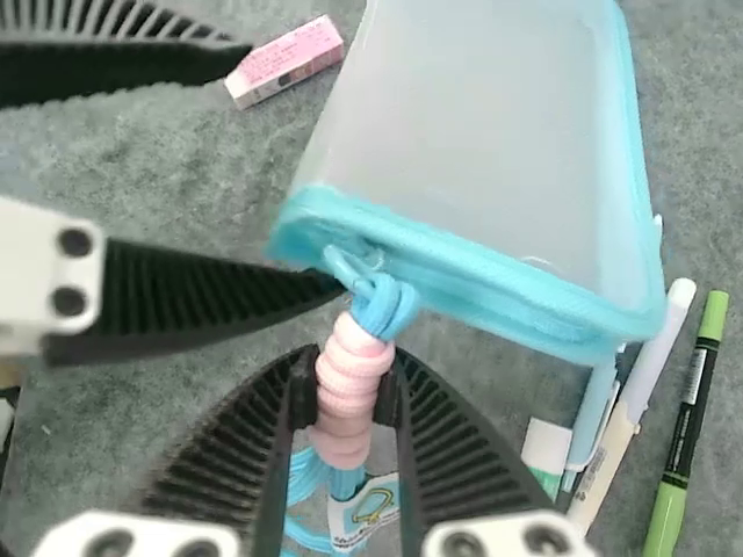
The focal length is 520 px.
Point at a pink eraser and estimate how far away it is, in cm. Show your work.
Position in the image: (286, 57)
Opposite edges: (228, 90), (339, 34)
Apparent size = √((339 − 228)² + (90 − 34)²) = 124 px
Real size ≈ 6.1 cm
Depth = focal length × real size / apparent size = 520 × 6.1 / 124 = 25.6 cm
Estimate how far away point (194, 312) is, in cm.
11.7
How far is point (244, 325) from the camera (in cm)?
12.7
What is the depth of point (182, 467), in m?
0.088
